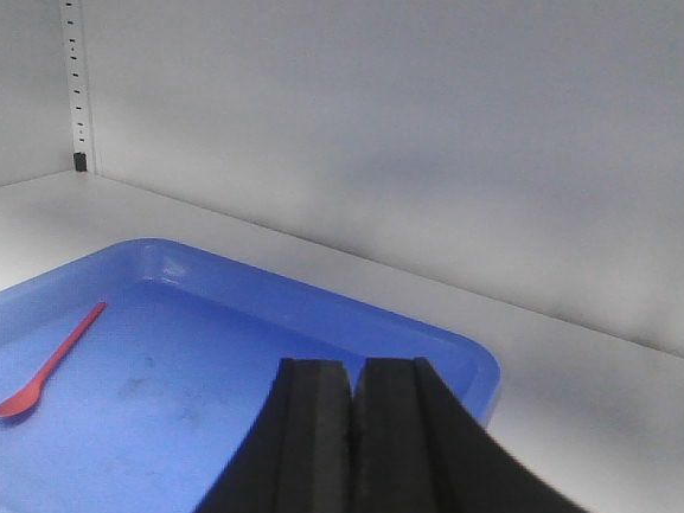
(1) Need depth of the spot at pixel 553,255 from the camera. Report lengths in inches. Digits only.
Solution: 19.8
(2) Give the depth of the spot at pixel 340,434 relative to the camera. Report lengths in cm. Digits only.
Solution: 9.9
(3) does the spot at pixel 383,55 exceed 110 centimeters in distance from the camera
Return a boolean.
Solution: false
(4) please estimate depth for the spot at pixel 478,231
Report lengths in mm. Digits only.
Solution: 528
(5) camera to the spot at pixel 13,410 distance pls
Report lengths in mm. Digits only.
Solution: 347
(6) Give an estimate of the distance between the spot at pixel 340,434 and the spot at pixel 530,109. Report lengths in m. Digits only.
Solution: 0.430
